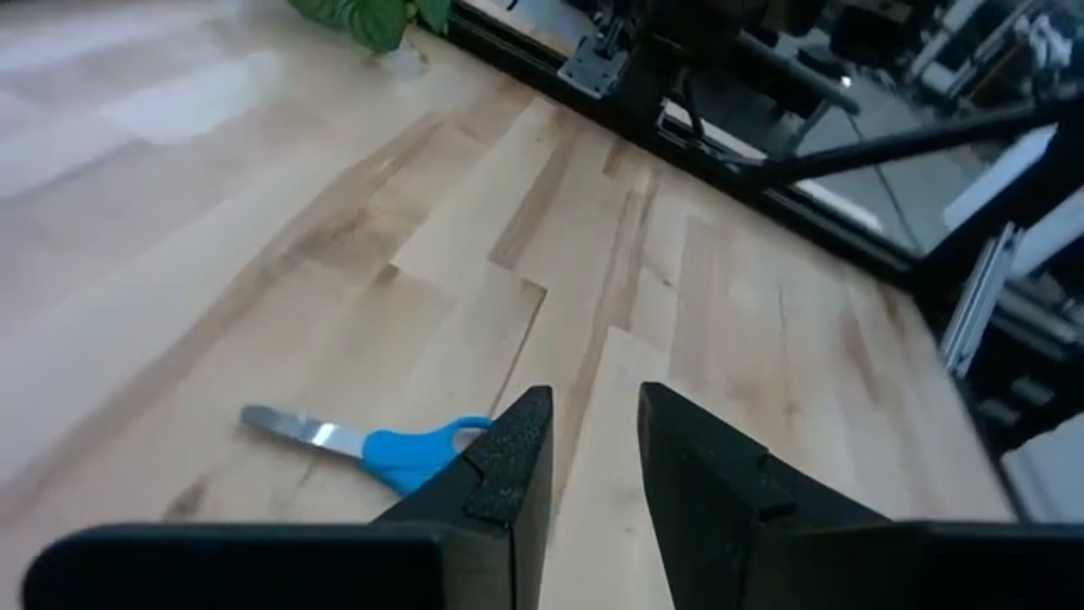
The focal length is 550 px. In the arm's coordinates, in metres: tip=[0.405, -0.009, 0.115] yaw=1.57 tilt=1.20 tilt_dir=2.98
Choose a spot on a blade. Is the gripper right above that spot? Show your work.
Blade: at (326, 434)
Going straight down, the gripper lands: below the picture
Error right in the picture ≈ -0.055 m
Error up in the picture ≈ 0.059 m
Picture right, in the arm's axes = (cos(yaw), sin(yaw)) = (cos(1.57), sin(1.57)) = (0.001, 1.000)
Picture up, in the arm's axes = (-sin(yaw), cos(yaw)) = (-1.000, 0.001)
Move = error right · picture right + error up · picture up = -0.055 · (0.001, 1.000) + 0.059 · (-1.000, 0.001) = (-0.059, -0.055) m
Target = tip + move = (0.405, -0.009) + (-0.059, -0.055) = (0.346, -0.064) m
Length of the move = √((-0.059)² + (-0.055)²) = 0.081 m
Lined up (within 0.02 m)? 0.081 ≥ 0.02, so no
